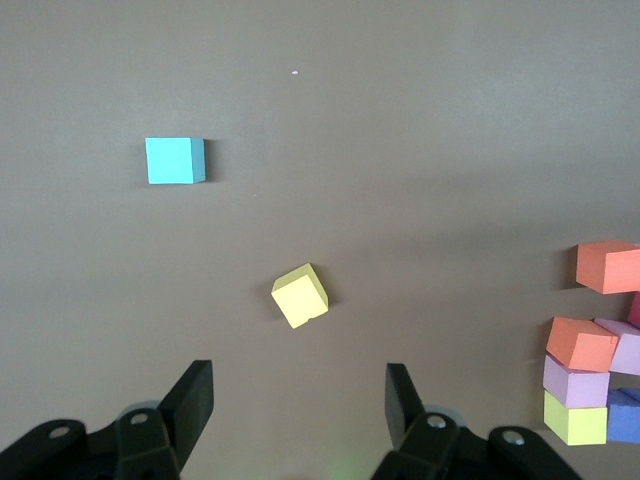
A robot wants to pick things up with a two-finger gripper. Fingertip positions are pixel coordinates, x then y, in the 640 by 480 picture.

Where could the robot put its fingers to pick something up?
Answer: [[177, 128], [184, 192]]

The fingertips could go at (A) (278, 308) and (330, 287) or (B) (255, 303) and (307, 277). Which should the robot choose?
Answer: A

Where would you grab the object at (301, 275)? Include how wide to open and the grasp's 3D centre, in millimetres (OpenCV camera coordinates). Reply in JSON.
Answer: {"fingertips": [[273, 304], [326, 277]], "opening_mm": 89, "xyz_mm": [-35, 70, 578]}

